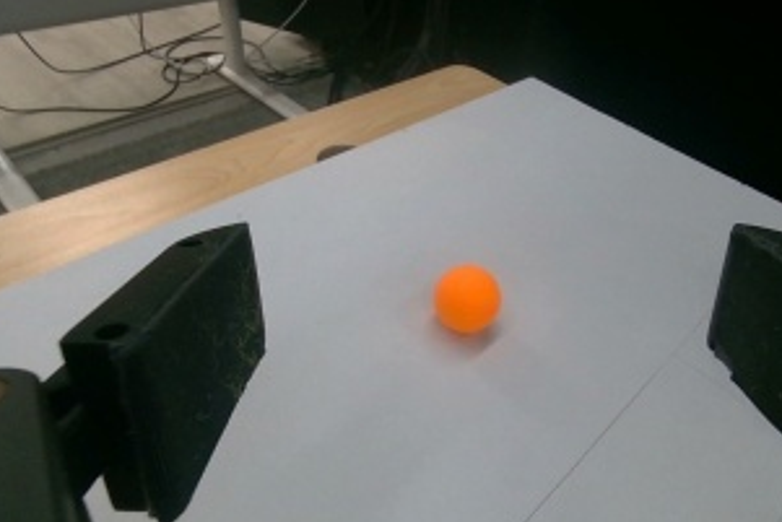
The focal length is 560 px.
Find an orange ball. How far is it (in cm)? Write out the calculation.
Position in the image: (468, 292)
Edge pixels: (467, 266), (467, 333)
Size in pixels = 333 − 266 = 67 px
True size ≈ 3.9 cm
Distance = focal length × true size ÷ size in pixels = 560 × 3.9 ÷ 67 = 32.6 cm
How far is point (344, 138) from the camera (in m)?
0.524
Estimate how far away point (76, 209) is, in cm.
40.9
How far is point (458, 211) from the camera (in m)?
0.431
